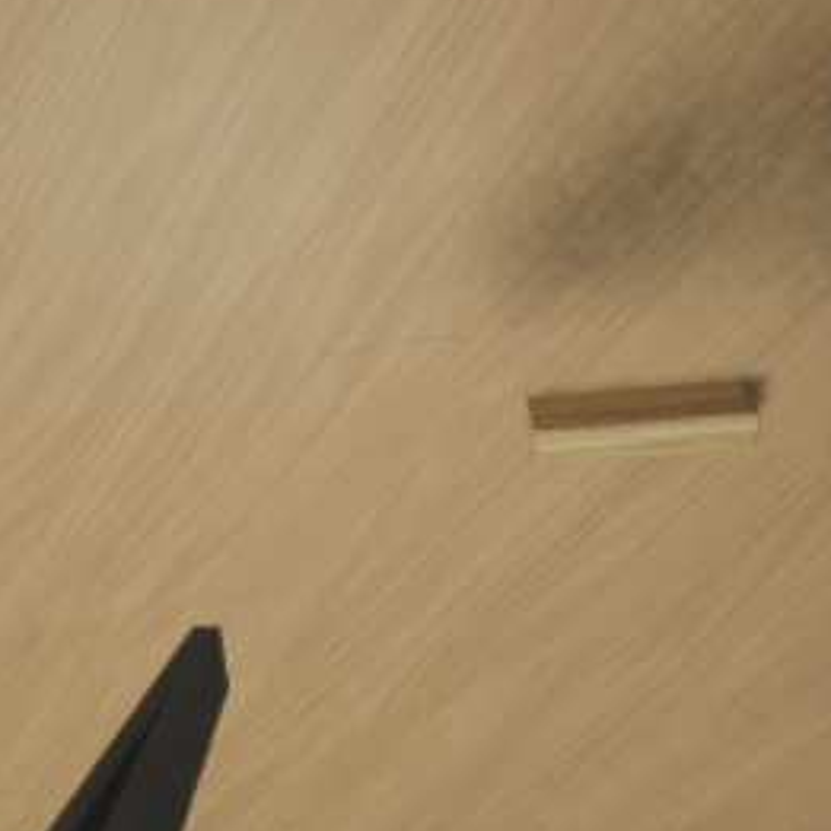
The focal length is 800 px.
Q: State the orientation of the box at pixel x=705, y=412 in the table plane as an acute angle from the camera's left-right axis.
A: 6 deg
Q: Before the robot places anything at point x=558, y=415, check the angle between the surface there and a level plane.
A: 88 deg
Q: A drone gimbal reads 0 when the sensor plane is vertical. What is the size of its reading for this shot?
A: 63 deg
